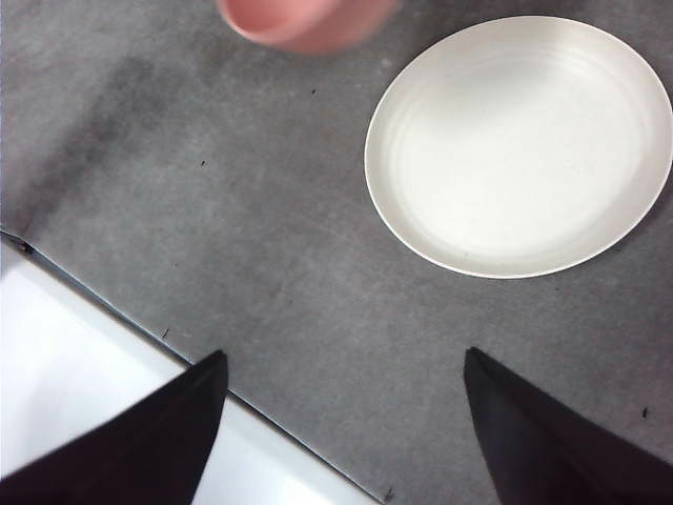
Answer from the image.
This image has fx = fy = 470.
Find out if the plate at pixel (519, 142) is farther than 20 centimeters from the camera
yep
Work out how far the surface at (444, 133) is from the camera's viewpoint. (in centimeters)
37.6 centimeters
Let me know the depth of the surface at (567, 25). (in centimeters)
35.1 centimeters
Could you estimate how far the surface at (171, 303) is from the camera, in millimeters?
418 millimeters
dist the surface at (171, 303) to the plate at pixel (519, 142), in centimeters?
31.6 centimeters
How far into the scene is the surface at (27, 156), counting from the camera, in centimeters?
55.0 centimeters
